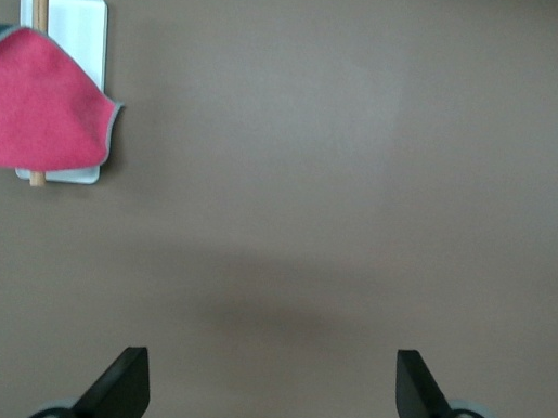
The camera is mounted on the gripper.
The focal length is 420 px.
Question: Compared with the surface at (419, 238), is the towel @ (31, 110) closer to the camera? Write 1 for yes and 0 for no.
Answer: 1

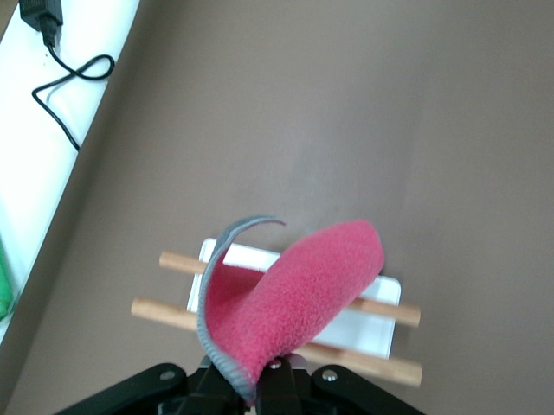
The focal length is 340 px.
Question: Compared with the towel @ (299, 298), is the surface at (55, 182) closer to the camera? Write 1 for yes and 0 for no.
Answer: 0

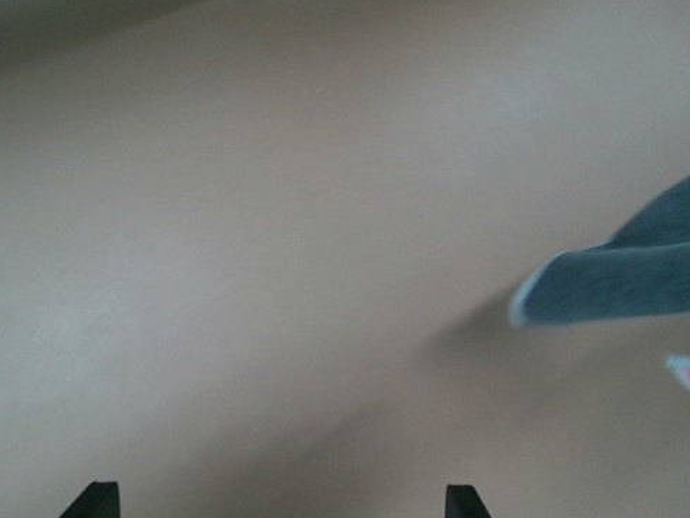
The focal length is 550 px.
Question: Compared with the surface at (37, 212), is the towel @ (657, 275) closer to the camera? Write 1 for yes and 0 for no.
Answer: 1

